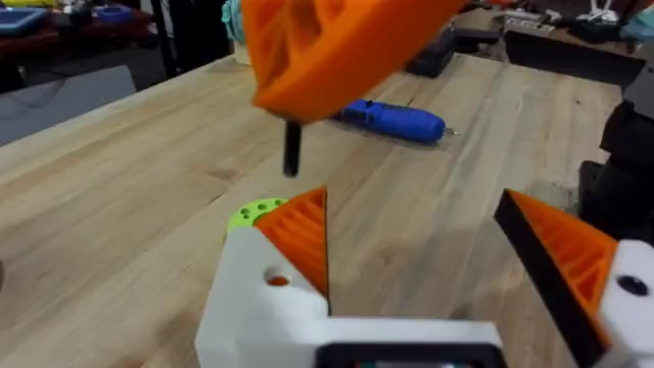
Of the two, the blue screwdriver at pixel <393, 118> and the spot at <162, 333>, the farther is the blue screwdriver at pixel <393, 118>.
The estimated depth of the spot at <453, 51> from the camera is 86.5 centimetres.
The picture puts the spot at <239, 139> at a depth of 55.1 centimetres.
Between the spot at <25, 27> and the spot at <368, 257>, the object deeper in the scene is the spot at <25, 27>.
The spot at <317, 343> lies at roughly 11.8 centimetres from the camera.
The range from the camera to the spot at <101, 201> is 42.9 centimetres.
